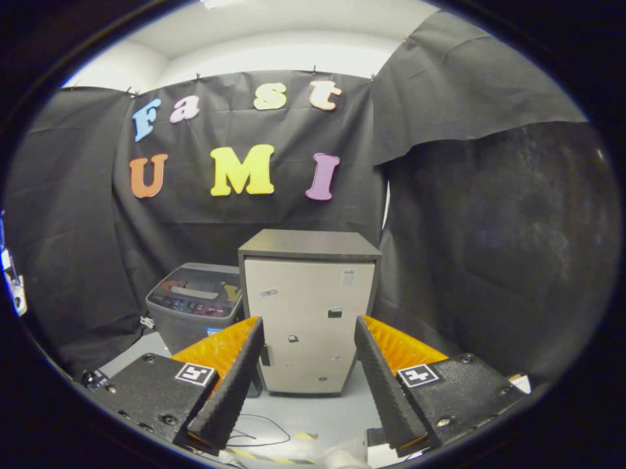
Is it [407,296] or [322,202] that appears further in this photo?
[322,202]

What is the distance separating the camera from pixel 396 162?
0.923m

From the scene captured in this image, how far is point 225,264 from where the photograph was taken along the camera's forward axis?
3.814ft

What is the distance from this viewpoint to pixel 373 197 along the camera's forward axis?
105.1 centimetres

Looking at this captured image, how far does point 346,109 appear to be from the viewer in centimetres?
100.8

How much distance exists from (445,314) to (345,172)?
933 millimetres

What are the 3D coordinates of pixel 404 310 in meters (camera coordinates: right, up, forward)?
(0.460, -0.437, 0.919)

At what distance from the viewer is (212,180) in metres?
1.045

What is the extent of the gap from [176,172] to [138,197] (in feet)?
1.152

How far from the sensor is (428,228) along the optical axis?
74.8cm

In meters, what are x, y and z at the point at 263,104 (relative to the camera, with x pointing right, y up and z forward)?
(-0.292, 0.872, 0.972)

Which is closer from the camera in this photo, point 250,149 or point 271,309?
point 271,309

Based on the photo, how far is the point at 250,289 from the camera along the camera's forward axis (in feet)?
1.775

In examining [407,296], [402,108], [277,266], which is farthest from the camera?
[407,296]

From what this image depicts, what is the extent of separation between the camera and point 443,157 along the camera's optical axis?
60.4cm

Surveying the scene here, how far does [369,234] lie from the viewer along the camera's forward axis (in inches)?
42.76

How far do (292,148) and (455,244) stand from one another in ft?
3.102

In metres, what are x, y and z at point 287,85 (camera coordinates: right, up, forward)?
(-0.156, 1.057, 0.958)

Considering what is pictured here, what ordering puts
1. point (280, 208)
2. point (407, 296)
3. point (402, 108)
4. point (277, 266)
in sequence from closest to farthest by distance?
point (277, 266), point (402, 108), point (407, 296), point (280, 208)

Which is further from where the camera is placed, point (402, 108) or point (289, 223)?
point (289, 223)

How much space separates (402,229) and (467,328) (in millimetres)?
613

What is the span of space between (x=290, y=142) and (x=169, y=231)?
0.937 metres

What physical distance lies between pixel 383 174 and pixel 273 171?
1.909 feet
